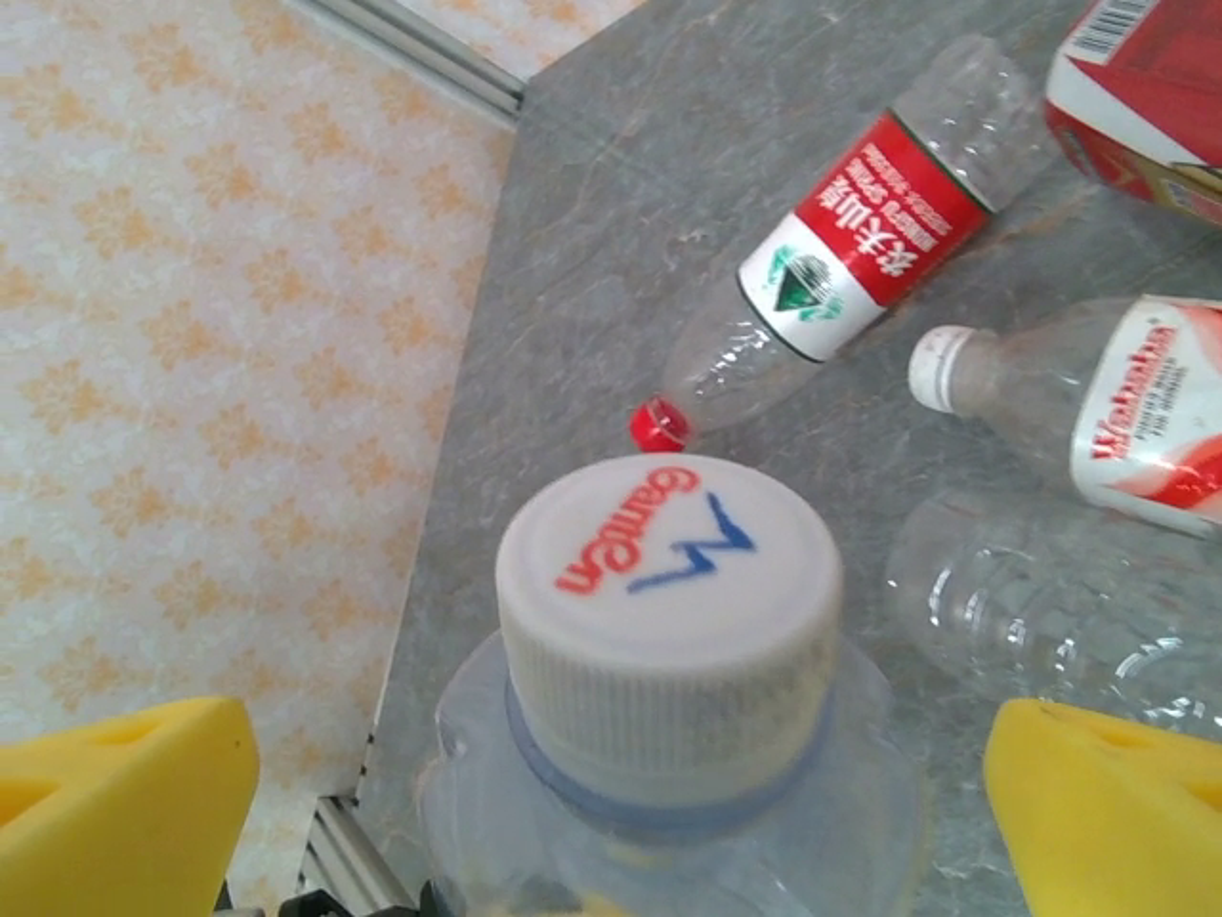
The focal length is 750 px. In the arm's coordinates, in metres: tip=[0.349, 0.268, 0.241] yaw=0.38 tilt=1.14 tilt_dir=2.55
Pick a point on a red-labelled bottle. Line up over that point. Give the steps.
Red-labelled bottle: pixel (850, 239)
Spot straight below the gripper: (1193, 749)
Error right in the picture ≈ -0.051 m
Error up in the picture ≈ 0.190 m
Picture right, in the arm's axes = (cos(yaw), sin(yaw)) = (cos(0.38), sin(0.38)) = (0.929, 0.371)
Picture up, in the arm's axes = (-sin(yaw), cos(yaw)) = (-0.371, 0.929)
Move = error right · picture right + error up · picture up = -0.051 · (0.929, 0.371) + 0.190 · (-0.371, 0.929) = (-0.118, 0.158) m
Goal = tip + move = (0.349, 0.268) + (-0.118, 0.158) = (0.231, 0.426) m
Distance to move = √((-0.118)² + 0.158²) = 0.197 m
Lined up before the move (within 0.02 m)? 0.197 ≥ 0.02, so no
